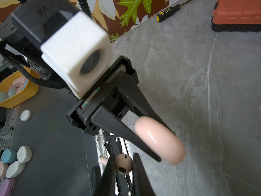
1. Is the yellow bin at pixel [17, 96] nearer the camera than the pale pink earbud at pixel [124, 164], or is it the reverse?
The pale pink earbud.
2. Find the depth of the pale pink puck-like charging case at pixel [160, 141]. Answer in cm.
Roughly 9.6 cm.
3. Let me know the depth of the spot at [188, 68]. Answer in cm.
Roughly 34.7 cm.
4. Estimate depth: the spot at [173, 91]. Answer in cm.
Roughly 33.2 cm.
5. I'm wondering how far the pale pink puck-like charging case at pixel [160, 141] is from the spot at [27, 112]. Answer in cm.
Roughly 62.2 cm.
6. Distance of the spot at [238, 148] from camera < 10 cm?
Nope.
